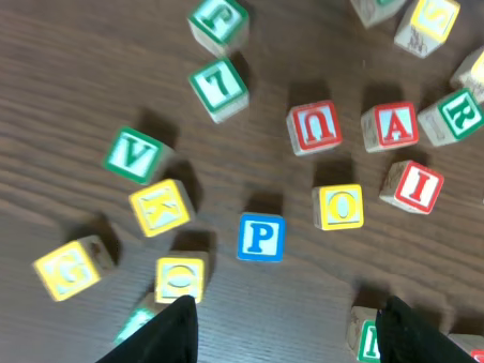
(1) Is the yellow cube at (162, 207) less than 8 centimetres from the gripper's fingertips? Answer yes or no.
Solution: No
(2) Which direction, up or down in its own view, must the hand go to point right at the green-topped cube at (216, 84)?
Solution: Needs to go up.
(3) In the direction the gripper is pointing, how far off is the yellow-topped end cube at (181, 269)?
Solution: Estimated 11.1 centimetres.
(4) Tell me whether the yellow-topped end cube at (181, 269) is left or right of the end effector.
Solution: Left.
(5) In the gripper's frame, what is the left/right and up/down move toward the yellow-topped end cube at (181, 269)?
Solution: You'd move 6.7 centimetres left and 7.3 centimetres down.
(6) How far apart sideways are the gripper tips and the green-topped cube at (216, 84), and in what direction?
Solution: Approximately 4.5 centimetres left.
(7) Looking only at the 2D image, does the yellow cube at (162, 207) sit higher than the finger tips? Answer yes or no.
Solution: Yes.
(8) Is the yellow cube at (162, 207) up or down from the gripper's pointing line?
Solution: You'd move down.
